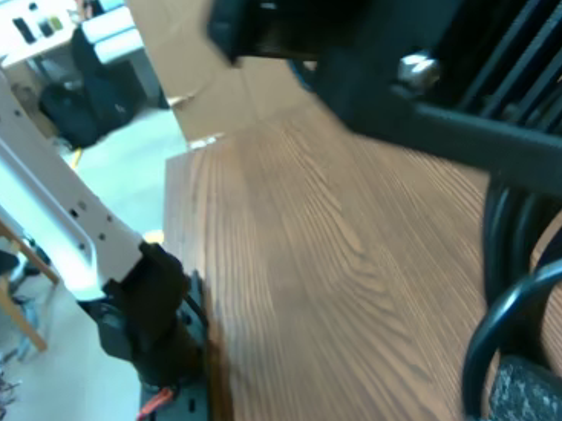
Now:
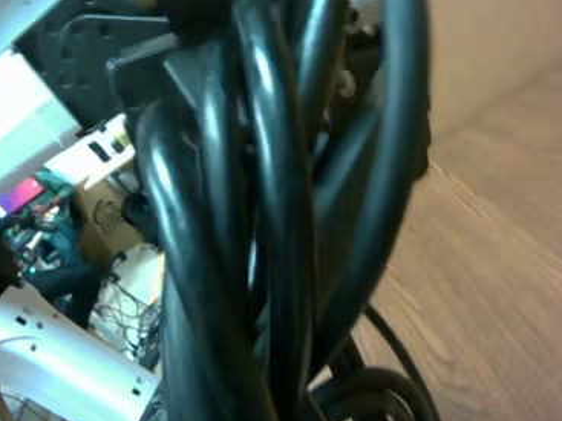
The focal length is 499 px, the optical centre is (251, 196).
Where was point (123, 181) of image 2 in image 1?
[46, 68]
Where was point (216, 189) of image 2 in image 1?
moved
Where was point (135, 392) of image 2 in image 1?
[73, 214]
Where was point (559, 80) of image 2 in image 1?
hidden
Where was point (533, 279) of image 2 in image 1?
[447, 197]
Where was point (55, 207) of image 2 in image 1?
out of view
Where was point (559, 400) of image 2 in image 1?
[449, 289]
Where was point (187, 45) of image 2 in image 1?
moved
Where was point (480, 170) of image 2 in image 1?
hidden
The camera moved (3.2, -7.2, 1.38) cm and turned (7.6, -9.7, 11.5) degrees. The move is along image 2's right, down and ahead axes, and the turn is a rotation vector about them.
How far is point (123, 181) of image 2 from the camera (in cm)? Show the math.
In image 1: (46, 68)
Lens distortion: small
With the camera's turn undone = (46, 68) rotated by (-7.6, 9.7, -11.5) degrees = (129, 173)
Parallax in y = 173 - 181 = -8 px, too small to triangulate
Depth ≈ 389.0 cm
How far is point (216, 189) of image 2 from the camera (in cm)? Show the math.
In image 1: it moved, so can't triangulate
Depth ≈ 6.9 cm
